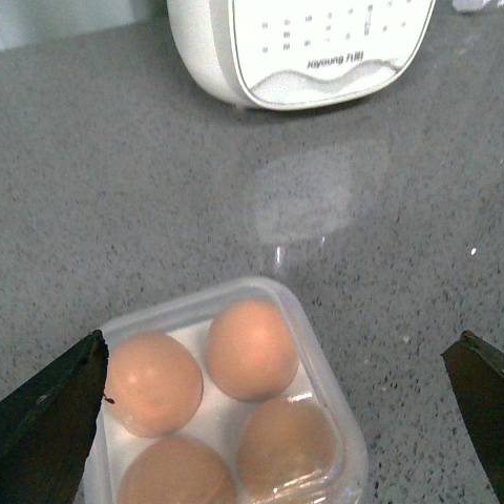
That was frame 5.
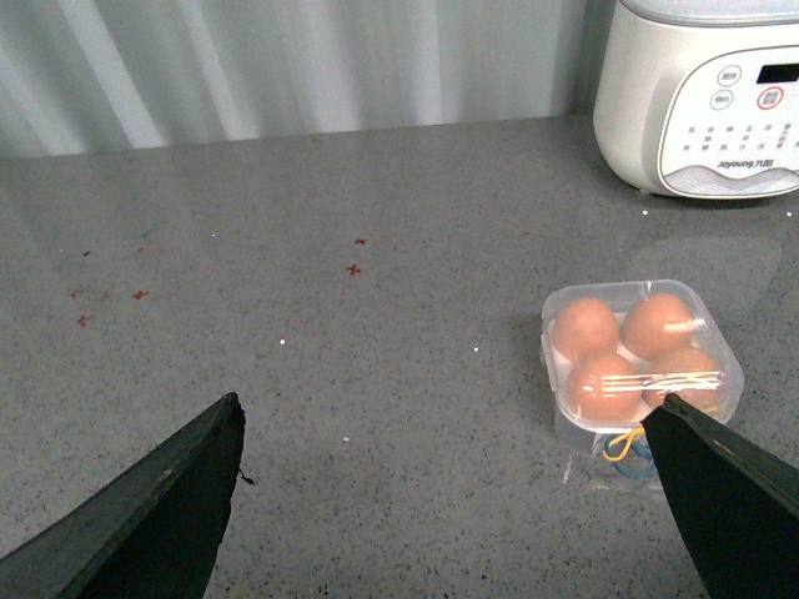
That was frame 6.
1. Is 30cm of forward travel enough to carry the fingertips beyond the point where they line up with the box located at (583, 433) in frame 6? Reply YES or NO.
YES
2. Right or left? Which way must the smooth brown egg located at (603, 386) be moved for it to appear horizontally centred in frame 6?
Left
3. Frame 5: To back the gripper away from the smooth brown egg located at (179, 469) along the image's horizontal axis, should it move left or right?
Right
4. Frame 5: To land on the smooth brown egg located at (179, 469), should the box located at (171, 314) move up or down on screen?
Down
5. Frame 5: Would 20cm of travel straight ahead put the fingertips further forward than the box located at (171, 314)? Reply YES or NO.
YES
